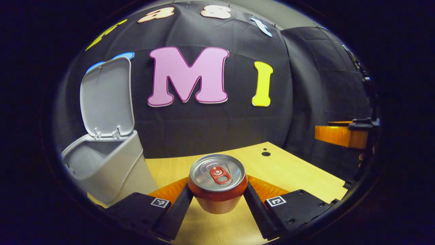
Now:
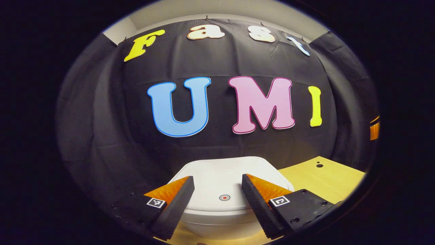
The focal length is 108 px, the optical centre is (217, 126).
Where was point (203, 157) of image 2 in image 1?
hidden
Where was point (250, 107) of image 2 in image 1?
[167, 77]
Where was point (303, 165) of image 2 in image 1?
[244, 151]
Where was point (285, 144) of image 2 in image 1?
[216, 123]
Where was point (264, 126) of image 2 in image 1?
[184, 99]
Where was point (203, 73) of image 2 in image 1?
[130, 49]
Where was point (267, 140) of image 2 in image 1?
[191, 116]
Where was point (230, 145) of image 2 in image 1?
[148, 120]
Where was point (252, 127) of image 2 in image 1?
[169, 99]
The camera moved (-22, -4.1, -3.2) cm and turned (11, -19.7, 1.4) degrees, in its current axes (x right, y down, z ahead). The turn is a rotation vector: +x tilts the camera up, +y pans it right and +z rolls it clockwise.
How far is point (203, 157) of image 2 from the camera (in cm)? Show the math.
Match in image 1: hidden, so can't triangulate
Estimated depth ~ 55.1 cm
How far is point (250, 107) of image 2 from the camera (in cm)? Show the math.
Match in image 1: (167, 77)
Lens distortion: too large to triangulate
Estimated depth ~ 49.6 cm
